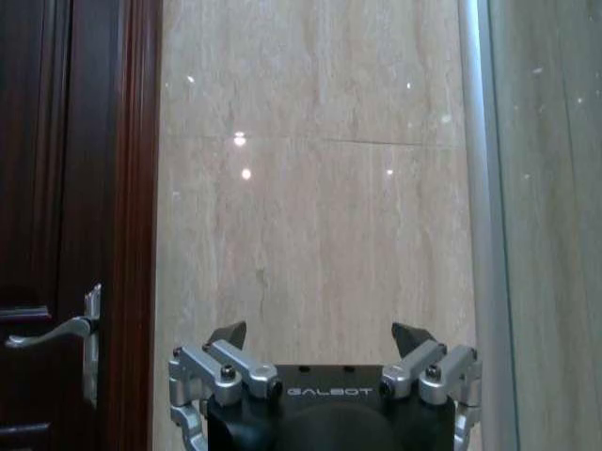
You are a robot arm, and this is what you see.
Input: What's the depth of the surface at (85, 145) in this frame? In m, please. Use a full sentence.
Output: The depth of the surface at (85, 145) is 0.521 meters.
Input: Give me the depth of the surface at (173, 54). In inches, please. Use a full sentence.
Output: The surface at (173, 54) is at a depth of 18.2 inches.
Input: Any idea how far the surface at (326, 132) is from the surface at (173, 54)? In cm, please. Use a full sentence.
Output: The surface at (326, 132) and the surface at (173, 54) are 25.1 centimeters apart.
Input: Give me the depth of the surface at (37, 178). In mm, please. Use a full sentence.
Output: The z-distance from the camera to the surface at (37, 178) is 506 millimeters.
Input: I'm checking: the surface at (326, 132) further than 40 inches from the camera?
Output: nope
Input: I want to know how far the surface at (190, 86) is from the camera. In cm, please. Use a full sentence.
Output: In this image, the depth of the surface at (190, 86) is roughly 46.3 centimeters.
